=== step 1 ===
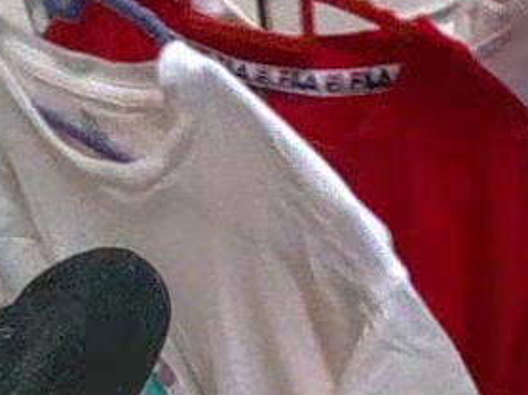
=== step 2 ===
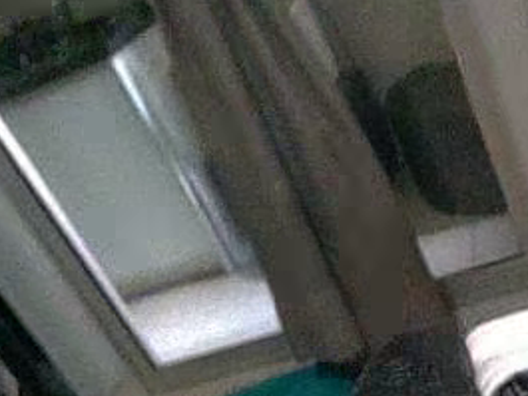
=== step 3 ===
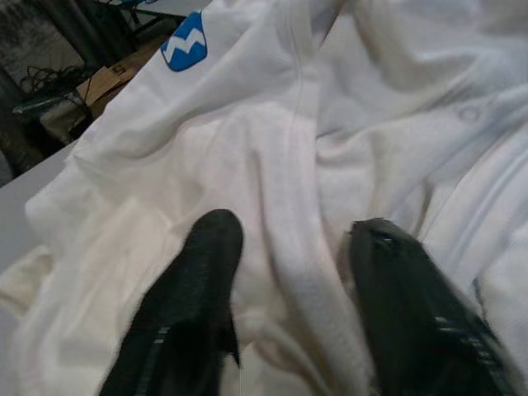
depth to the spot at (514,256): 8.9 centimetres
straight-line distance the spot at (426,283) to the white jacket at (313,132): 6.9 centimetres
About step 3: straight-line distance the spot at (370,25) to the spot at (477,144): 5.7 centimetres
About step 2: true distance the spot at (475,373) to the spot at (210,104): 125.3 centimetres
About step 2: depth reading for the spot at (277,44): 128.0 centimetres
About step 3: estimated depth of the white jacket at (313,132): 12.0 centimetres
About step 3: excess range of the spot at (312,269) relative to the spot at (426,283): 2.8 centimetres
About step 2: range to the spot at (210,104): 132.0 centimetres
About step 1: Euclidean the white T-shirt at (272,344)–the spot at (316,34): 14.0 centimetres
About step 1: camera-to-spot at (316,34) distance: 35.1 centimetres
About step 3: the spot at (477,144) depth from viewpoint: 10.0 centimetres
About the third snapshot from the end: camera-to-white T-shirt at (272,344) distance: 32.6 centimetres
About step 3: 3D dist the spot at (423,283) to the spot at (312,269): 3.4 centimetres
